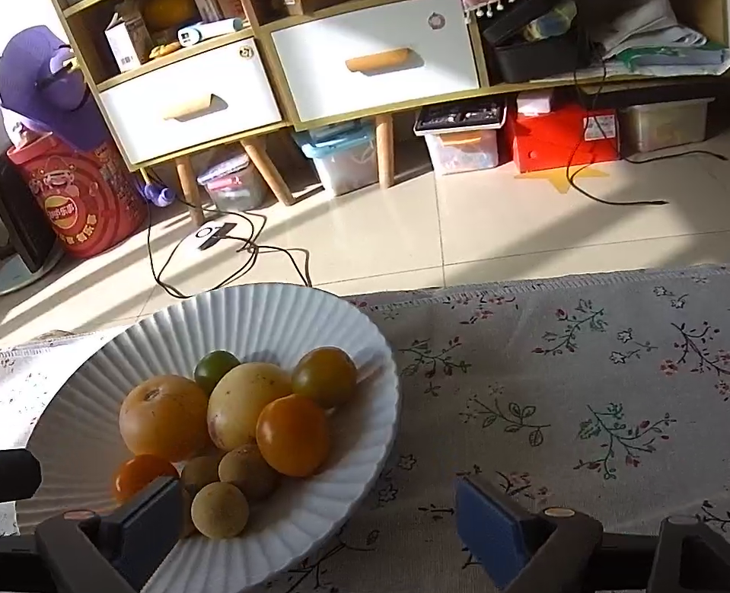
> Can you tell how far the point at (590, 365) is from the camera? In cm, please. Leave out the unit.
28.0
> Can you tell how far the point at (443, 561) is from the camera? In cm, please. Leave out the unit.
21.0
> Can you tell how far the point at (465, 167) is from the camera? In cm, please. Leave out the unit.
115.6
> Can you tell how far the point at (670, 438) is from the camera? In cm, please. Leave out the unit.
23.2
